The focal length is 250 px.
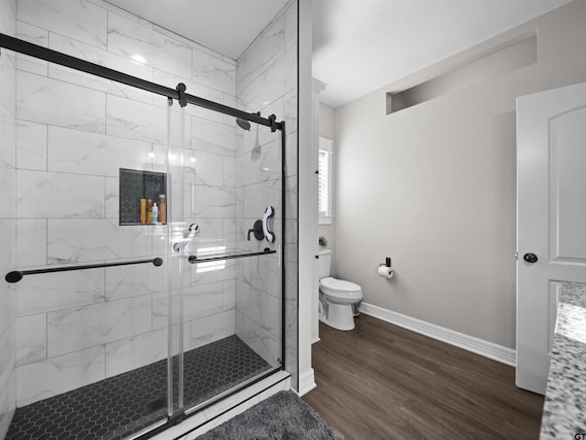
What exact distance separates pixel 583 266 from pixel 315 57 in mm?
2552

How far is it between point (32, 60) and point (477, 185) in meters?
3.07

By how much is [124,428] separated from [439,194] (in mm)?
2868

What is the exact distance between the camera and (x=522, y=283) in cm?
182

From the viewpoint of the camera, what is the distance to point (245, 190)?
63.9 inches

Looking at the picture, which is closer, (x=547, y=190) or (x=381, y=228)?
(x=547, y=190)

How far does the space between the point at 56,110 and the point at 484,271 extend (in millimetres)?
3214

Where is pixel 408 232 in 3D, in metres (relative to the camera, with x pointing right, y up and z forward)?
(1.20, -0.13, 2.69)

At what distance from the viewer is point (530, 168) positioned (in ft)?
5.92

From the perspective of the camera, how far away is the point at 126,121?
4.80 feet

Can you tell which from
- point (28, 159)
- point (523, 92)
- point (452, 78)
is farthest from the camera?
point (452, 78)

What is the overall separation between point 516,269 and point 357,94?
2.36 metres

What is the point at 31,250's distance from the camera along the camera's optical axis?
119 centimetres

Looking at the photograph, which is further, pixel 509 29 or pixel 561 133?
pixel 509 29

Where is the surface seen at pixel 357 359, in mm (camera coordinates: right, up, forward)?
(520, -1135, 2063)

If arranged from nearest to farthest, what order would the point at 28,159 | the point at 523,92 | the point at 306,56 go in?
1. the point at 28,159
2. the point at 306,56
3. the point at 523,92

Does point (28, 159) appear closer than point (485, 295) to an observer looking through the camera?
Yes

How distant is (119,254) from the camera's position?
4.73 ft

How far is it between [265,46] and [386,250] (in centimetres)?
231

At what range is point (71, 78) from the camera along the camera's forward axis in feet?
4.01

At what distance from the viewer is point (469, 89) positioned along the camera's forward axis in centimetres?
229

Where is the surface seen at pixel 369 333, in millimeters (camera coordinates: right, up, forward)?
(748, -1130, 2529)

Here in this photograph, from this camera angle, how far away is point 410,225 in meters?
2.67
